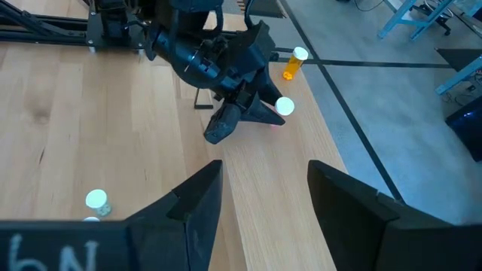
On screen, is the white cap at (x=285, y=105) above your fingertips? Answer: Yes
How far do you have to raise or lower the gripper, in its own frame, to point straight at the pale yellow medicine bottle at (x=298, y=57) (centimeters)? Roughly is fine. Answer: Up 3 centimeters
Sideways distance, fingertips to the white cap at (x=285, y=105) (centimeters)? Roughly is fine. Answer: Right 6 centimeters
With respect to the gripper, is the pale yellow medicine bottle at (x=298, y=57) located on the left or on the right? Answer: Right
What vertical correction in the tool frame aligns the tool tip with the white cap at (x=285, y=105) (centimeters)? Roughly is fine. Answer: Down 3 centimeters
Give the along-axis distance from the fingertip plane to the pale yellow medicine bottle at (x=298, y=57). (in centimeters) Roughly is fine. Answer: Around 36 centimeters
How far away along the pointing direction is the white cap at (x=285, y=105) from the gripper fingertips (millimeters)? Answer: Around 269 millimeters
